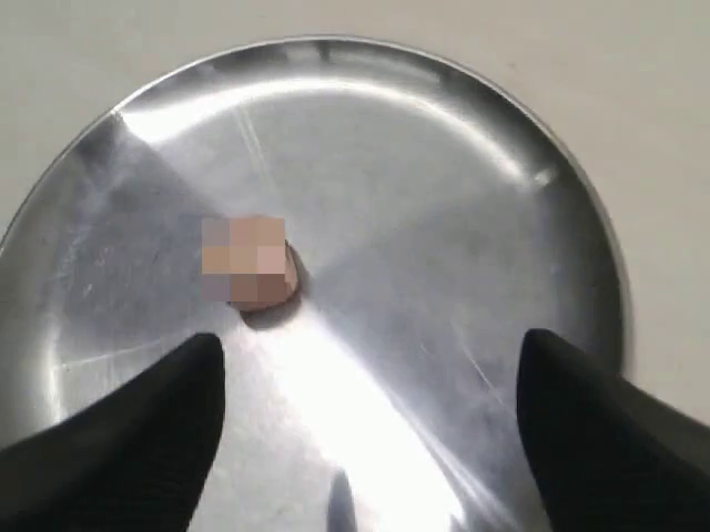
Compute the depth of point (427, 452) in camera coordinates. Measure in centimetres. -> 20.2
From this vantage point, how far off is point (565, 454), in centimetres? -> 9.8
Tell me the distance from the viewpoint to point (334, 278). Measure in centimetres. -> 23.7
